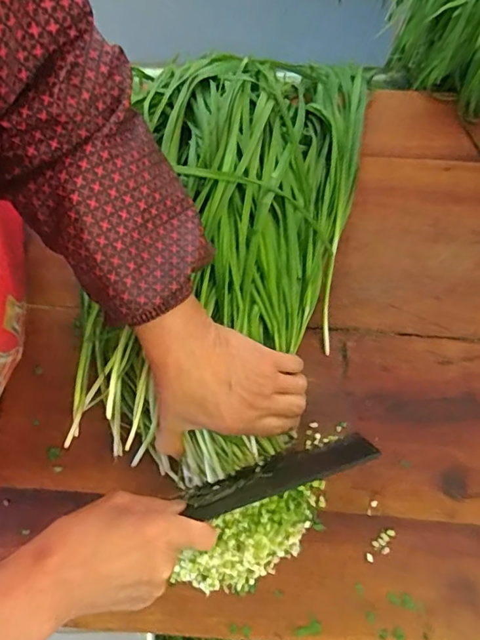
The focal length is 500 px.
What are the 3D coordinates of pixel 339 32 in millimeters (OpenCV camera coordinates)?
(212, -613, 1064)

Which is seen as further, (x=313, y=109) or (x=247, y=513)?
(x=313, y=109)

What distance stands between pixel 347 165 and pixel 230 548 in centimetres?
36.9

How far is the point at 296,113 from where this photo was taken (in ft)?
1.570

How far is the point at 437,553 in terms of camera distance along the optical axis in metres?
0.435

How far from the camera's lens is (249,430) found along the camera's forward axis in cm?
40.7

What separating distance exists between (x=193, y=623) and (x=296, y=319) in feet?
0.911

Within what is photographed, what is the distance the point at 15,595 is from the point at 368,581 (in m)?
0.286

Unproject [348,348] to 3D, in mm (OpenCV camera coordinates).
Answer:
(105, 28, 484)

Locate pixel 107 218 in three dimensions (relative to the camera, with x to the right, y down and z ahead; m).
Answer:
(-0.082, -0.063, 0.311)

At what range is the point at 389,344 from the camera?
1.581 ft

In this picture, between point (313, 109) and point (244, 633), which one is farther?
point (313, 109)

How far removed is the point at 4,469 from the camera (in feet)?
1.488

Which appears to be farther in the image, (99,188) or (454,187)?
(454,187)

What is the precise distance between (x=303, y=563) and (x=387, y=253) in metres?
0.298

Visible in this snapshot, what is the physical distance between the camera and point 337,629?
425 millimetres

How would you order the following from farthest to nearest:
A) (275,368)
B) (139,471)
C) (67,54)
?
(139,471) → (275,368) → (67,54)

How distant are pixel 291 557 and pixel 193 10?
3.830ft

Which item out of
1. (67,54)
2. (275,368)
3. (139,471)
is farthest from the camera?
(139,471)

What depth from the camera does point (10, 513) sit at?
0.450 meters

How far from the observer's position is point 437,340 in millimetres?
479

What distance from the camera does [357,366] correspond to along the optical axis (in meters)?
0.480

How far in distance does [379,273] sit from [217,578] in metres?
0.316
